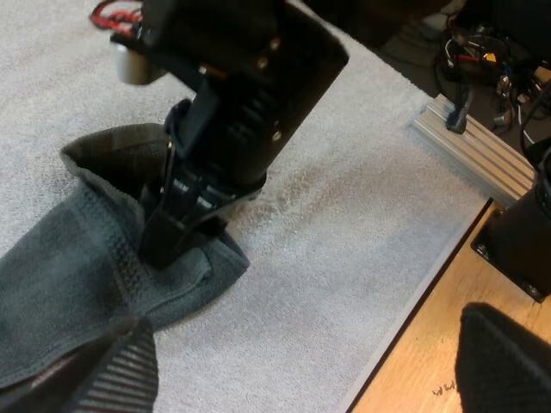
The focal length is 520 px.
distance from camera to pixel (46,353)?
35.8 centimetres

Which sits further from the lens, pixel (84,139) or pixel (353,124)?
Pixel (353,124)

Straight-line distance, pixel (84,139) to the towel at (77,284)?
11.5 centimetres

Depth estimate for pixel (512,188), please.
58.6 centimetres

Give the 3D distance separating pixel (512,188) and pixel (46,353).
48.8 centimetres

Check whether the towel at (77,284) lies at a greater depth than pixel (366,24). (Y/N)
Y

